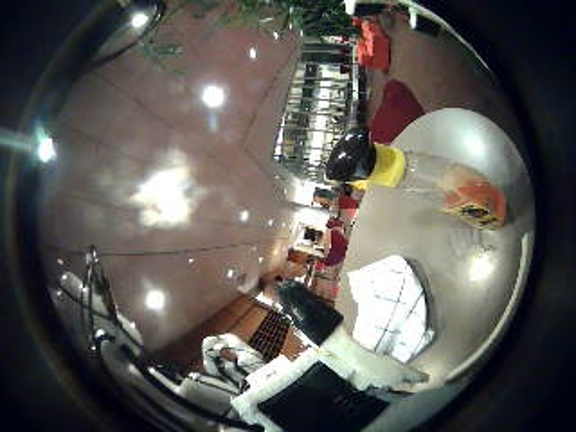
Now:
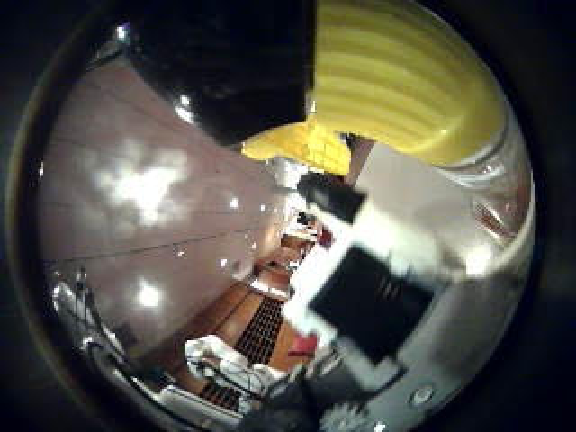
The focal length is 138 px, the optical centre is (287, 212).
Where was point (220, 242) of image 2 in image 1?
[228, 253]
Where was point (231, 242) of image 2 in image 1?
[239, 254]
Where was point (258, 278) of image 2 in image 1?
[263, 291]
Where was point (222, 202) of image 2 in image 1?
[233, 214]
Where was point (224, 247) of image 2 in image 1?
[231, 258]
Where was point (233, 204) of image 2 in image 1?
[243, 216]
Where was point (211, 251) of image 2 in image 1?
[219, 261]
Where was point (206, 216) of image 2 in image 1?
[217, 227]
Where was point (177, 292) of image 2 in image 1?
[183, 299]
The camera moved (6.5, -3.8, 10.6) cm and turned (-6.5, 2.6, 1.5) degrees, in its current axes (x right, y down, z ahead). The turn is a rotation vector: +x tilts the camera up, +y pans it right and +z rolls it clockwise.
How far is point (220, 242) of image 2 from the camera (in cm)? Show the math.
In image 1: (228, 253)
Lens distortion: small
With the camera's turn undone = (228, 253) rotated by (6.5, -2.6, -1.5) degrees = (223, 239)
Parallax in x = 223 - 220 = 3 px, too small to triangulate
Depth by eye ≈ 325.5 cm
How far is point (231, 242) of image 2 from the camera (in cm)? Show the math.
In image 1: (239, 254)
Lens distortion: small
With the camera's turn undone = (239, 254) rotated by (6.5, -2.6, -1.5) degrees = (234, 239)
Parallax in x = 234 - 231 = 3 px, too small to triangulate
Depth by eye ≈ 371.6 cm
